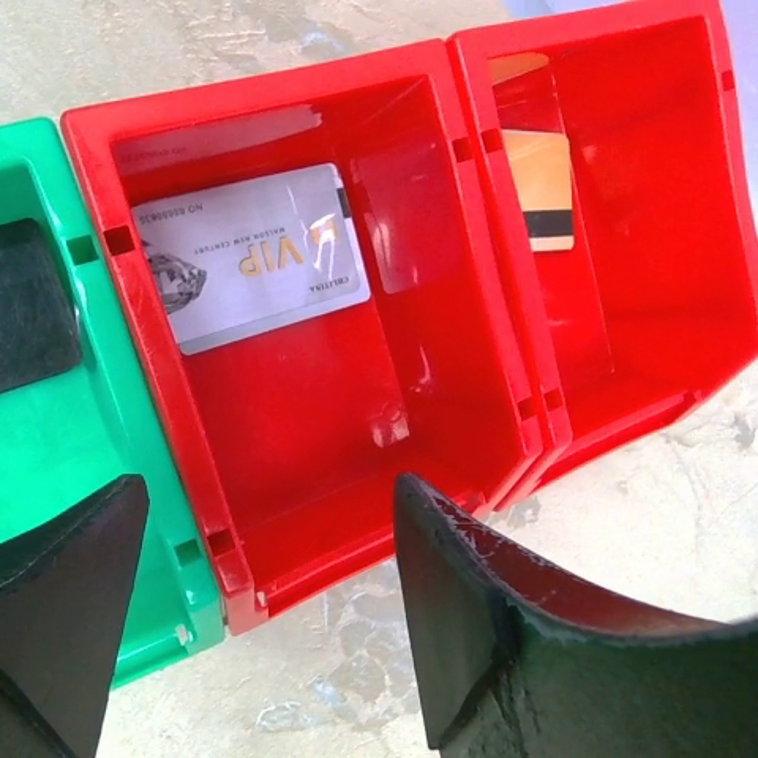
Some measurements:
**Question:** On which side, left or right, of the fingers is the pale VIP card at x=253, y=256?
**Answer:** Should be left.

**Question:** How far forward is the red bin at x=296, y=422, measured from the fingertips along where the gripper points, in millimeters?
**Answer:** Around 84 millimeters to go.

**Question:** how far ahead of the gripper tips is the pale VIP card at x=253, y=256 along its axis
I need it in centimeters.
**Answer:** Approximately 12.4 centimeters.

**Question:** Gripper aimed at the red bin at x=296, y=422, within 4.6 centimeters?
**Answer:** No.

